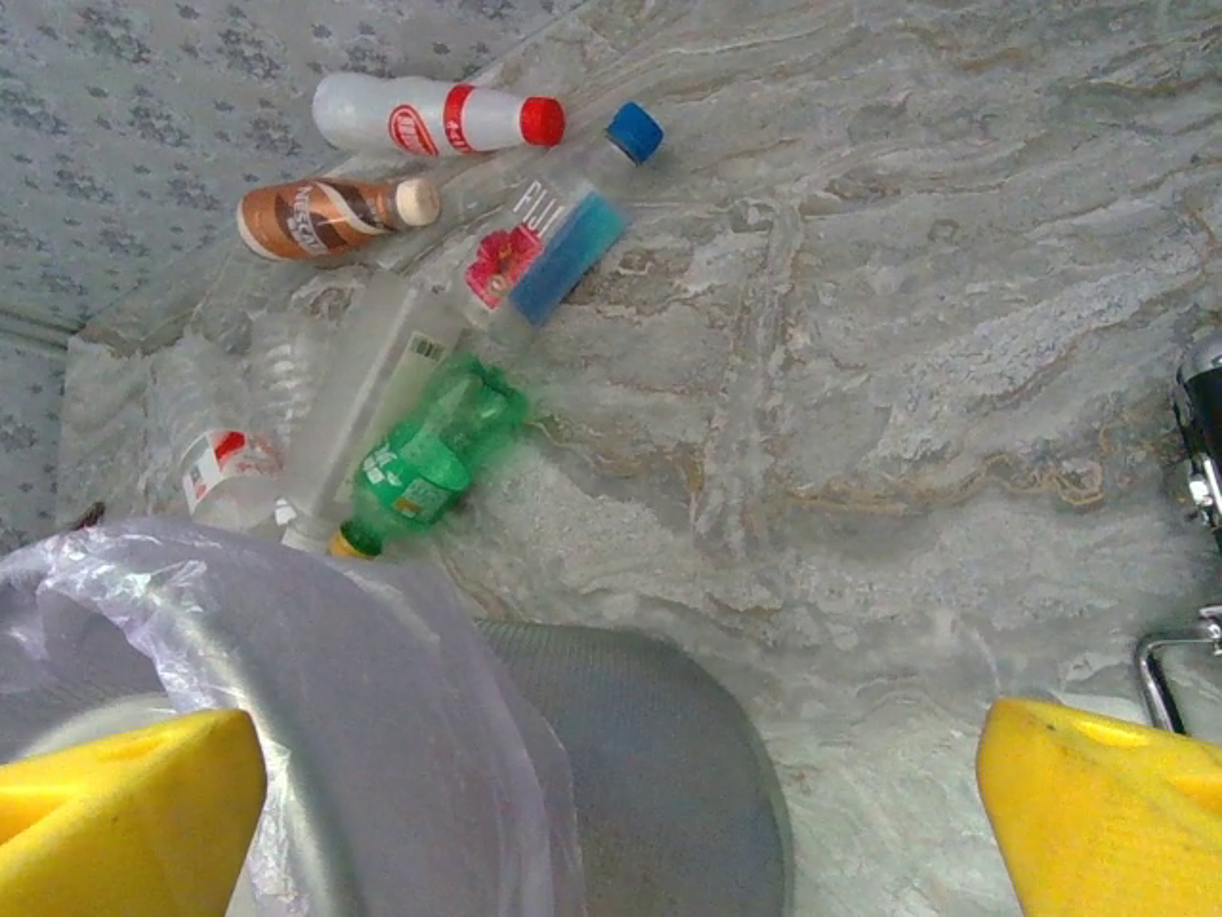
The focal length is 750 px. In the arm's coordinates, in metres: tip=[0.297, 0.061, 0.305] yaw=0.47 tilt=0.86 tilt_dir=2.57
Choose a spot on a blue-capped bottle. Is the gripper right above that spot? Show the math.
Blue-capped bottle: pixel (562, 220)
Spot straight below the gripper: (946, 681)
Error right in the image ≈ -0.165 m
Error up in the image ≈ 0.258 m
Image right, in the arm's axes = (cos(yaw), sin(yaw)) = (cos(0.47), sin(0.47)) = (0.892, 0.453)
Image up, in the arm's axes = (-sin(yaw), cos(yaw)) = (-0.453, 0.892)
Move = error right × image right + error up × image up = -0.165 × (0.892, 0.453) + 0.258 × (-0.453, 0.892) = (-0.264, 0.155) m
New position = tip + move = (0.297, 0.061) + (-0.264, 0.155) = (0.033, 0.216) m
Length of the move = √((-0.264)² + 0.155²) = 0.306 m
Lined up (within 0.02 m)? 0.306 ≥ 0.02, so no
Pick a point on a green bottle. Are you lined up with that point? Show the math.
Green bottle: pixel (468, 411)
Spot straight below the gripper: (946, 681)
Error right in the image ≈ -0.237 m
Error up in the image ≈ 0.158 m
Image right, in the arm's axes = (cos(yaw), sin(yaw)) = (cos(0.47), sin(0.47)) = (0.892, 0.453)
Image up, in the arm's axes = (-sin(yaw), cos(yaw)) = (-0.453, 0.892)
Move = error right × image right + error up × image up = -0.237 × (0.892, 0.453) + 0.158 × (-0.453, 0.892) = (-0.283, 0.034) m
New position = tip + move = (0.297, 0.061) + (-0.283, 0.034) = (0.014, 0.095) m
Length of the move = √((-0.283)² + 0.034²) = 0.285 m
Lined up (within 0.02 m)? 0.285 ≥ 0.02, so no
